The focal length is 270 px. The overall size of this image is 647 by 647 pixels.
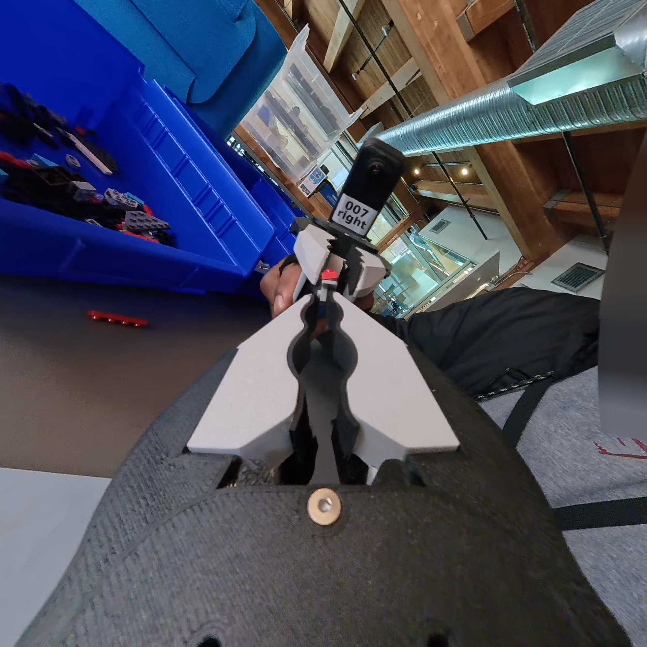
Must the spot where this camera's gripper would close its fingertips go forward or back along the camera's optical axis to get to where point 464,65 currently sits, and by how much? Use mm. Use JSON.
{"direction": "forward", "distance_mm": 2785}

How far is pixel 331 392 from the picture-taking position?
36.8cm

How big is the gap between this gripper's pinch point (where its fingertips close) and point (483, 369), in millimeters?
291

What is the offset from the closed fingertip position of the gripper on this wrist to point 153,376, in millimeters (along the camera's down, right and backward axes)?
(50, -111, -24)

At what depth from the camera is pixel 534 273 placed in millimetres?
3982

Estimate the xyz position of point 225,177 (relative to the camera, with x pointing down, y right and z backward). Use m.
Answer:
(-0.150, -0.100, -0.277)

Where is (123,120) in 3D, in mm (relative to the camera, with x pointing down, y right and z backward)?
(-237, -233, -317)

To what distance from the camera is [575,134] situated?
2586 mm

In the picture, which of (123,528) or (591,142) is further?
(591,142)

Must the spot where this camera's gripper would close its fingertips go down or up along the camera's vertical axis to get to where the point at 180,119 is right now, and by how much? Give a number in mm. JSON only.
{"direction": "up", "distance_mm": 206}

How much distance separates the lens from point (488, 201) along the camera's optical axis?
4503 mm

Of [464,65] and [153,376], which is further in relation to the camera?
[464,65]

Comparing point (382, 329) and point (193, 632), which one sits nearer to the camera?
point (193, 632)

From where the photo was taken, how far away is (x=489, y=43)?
9.381 feet

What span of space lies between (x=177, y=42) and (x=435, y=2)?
3.88 metres

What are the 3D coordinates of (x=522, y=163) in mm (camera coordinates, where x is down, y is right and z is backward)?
(-2009, 2505, -3411)

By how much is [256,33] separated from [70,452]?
1.744ft

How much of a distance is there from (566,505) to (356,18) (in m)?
6.47

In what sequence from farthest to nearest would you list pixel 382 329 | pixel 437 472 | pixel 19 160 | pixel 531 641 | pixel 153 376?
pixel 19 160
pixel 153 376
pixel 382 329
pixel 437 472
pixel 531 641

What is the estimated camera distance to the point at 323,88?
135.9cm

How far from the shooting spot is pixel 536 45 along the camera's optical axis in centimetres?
206.0

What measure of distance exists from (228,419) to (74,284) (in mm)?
181

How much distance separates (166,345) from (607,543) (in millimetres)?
348

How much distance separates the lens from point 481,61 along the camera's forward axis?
293.2 cm

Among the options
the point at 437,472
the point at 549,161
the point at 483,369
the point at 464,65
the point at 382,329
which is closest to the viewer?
the point at 437,472

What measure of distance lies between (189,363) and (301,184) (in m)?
1.51

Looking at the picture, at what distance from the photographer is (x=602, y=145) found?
8.783 ft
